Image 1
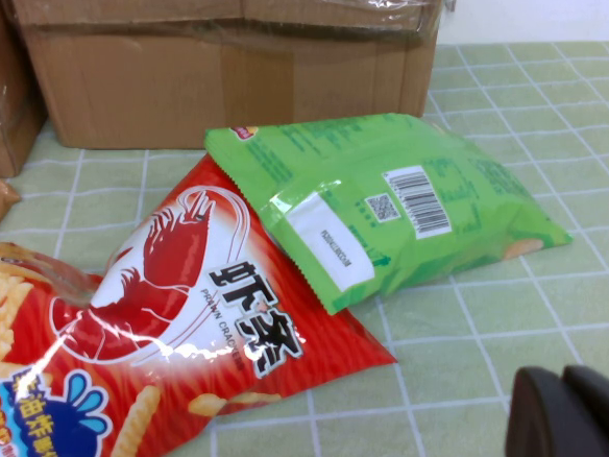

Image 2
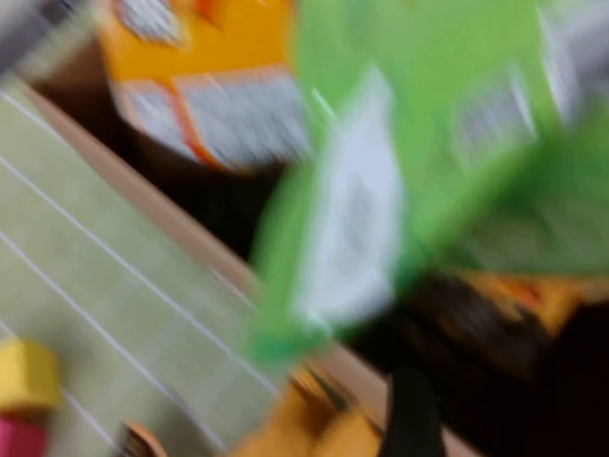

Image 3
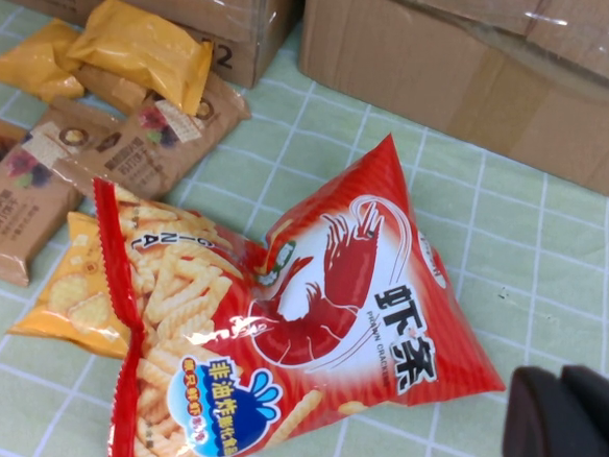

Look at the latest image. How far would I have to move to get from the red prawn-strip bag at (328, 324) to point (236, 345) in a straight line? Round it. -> 2 in
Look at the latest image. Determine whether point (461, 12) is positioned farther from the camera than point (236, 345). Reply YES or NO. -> YES
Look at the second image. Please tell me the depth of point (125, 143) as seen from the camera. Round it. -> 14 in
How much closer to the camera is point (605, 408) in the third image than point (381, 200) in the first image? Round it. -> 9 in
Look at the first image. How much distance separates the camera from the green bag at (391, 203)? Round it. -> 12 in
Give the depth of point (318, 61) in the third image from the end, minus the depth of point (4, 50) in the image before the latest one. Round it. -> -4 in
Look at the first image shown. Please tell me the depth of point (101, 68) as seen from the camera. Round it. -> 18 in
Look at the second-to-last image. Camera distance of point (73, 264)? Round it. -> 17 in
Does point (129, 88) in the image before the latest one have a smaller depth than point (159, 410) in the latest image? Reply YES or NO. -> YES
